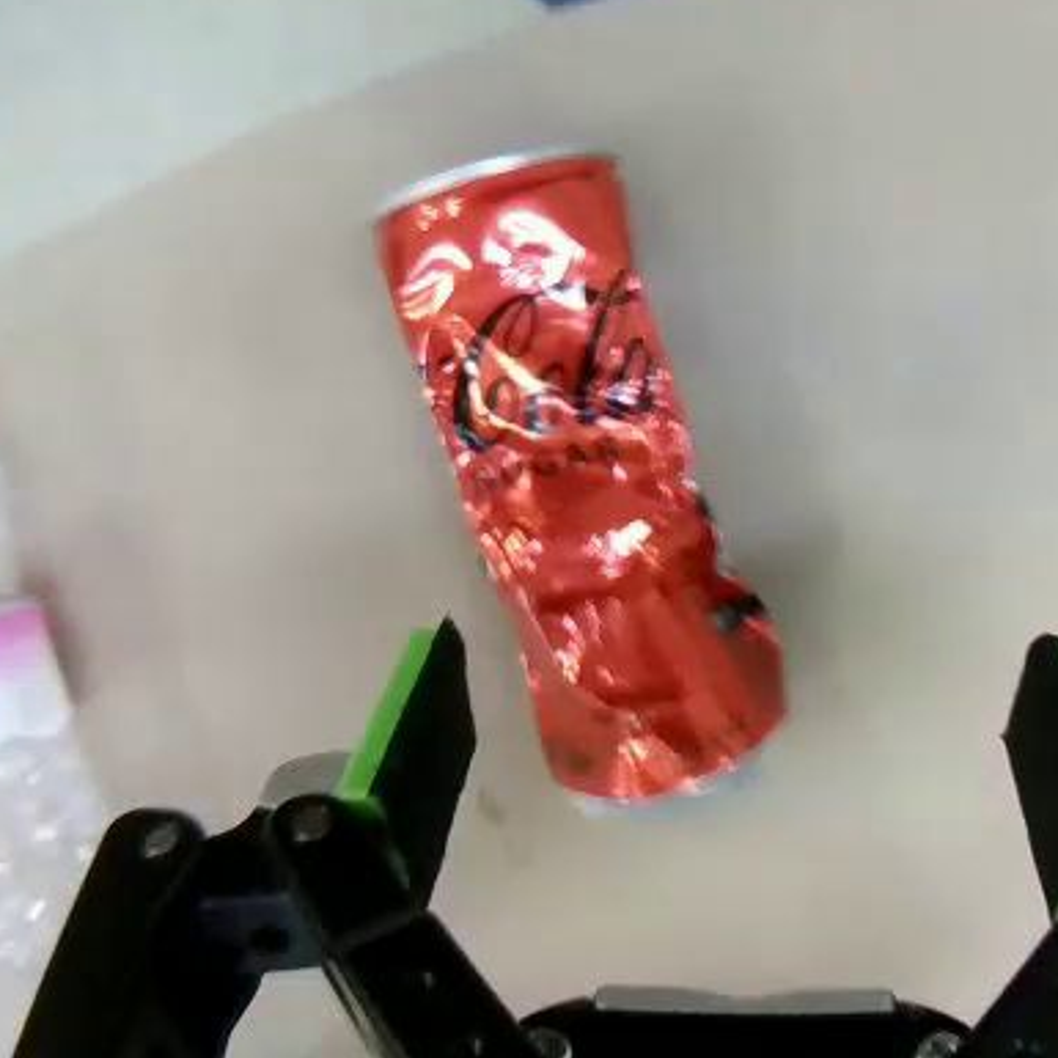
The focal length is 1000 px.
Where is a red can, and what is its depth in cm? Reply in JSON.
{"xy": [575, 471], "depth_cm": 17.9}
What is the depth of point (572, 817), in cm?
22.7
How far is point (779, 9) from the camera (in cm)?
22.0
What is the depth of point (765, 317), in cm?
22.2
